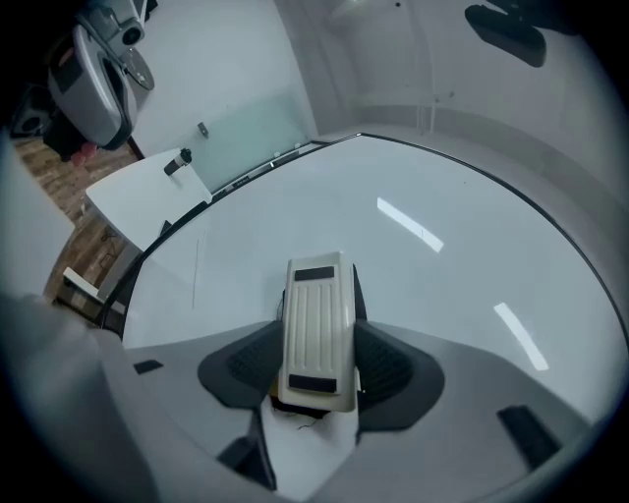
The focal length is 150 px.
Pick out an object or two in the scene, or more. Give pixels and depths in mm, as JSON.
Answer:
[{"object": "board", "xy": [442, 256], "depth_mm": 121}, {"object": "cream eraser", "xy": [316, 329], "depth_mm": 90}]

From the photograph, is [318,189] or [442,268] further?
[318,189]

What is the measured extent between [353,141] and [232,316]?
0.505m

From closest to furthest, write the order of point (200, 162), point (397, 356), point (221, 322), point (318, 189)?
point (397, 356), point (221, 322), point (318, 189), point (200, 162)

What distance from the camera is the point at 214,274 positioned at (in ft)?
0.612

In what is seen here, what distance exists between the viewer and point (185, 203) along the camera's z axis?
756mm

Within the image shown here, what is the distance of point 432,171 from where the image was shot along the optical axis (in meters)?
0.207

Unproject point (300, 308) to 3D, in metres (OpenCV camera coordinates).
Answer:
(-0.012, 0.041, 0.098)

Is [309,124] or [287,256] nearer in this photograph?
[287,256]

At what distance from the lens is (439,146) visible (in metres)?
0.900

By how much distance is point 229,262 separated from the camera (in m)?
0.193

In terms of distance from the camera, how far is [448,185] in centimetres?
17.8

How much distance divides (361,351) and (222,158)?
2.292 m

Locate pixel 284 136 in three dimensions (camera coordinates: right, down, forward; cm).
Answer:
(-45.2, -157.6, 172.7)

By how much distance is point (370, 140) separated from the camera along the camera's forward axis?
0.358m

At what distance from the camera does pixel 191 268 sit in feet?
0.695

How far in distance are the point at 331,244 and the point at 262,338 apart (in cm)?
11.8

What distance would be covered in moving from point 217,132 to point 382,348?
2.324m
